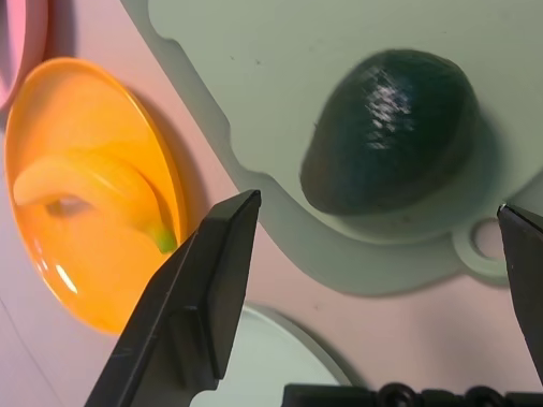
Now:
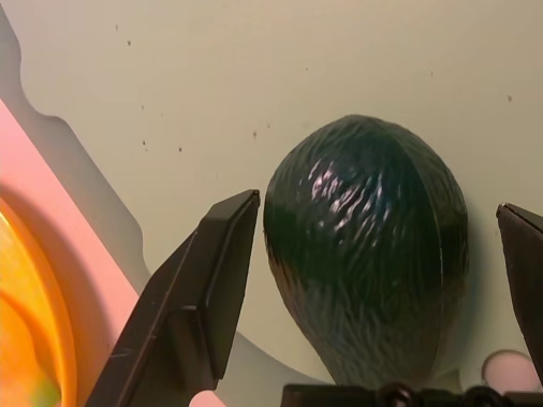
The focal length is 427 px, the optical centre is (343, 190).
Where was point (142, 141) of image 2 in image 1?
[232, 57]
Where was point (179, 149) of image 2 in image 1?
[259, 63]
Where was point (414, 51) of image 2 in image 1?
out of view
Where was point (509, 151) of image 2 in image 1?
[504, 62]
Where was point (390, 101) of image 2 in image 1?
[415, 22]
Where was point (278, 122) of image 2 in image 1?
[331, 41]
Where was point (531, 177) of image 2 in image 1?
[520, 83]
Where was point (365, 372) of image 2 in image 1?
[372, 209]
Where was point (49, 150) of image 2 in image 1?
[168, 66]
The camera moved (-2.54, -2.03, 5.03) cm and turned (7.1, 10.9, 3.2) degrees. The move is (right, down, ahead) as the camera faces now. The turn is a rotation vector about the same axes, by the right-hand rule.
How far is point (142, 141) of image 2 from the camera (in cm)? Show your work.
Same point in image 1: (232, 57)
Lens distortion: small
Without the rotation = (232, 57) rotated by (-7.1, -10.9, -3.2) degrees = (138, 115)
Shift in y = 115 − 141 = -26 px
Pixels from centre = 115 − 190 = -75 px
Depth = (focal length × move down − pixels from centre × move ahead) / shift = (427 × (-2.03) − (-75) × 5.03) / (-26) = (-866.81 − (-377.25)) / (-26) = -489.56 / (-26) = 18.8 cm
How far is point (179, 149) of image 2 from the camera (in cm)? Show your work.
Same point in image 1: (259, 63)
Lens distortion: small
Without the rotation = (259, 63) rotated by (-7.1, -10.9, -3.2) degrees = (168, 121)
Shift in y = 121 − 149 = -28 px
Pixels from centre = 121 − 190 = -69 px
Depth = (focal length × move down − pixels from centre × move ahead) / shift = (427 × (-2.03) − (-69) × 5.03) / (-28) = (-866.81 − (-347.07)) / (-28) = -519.74 / (-28) = 18.6 cm
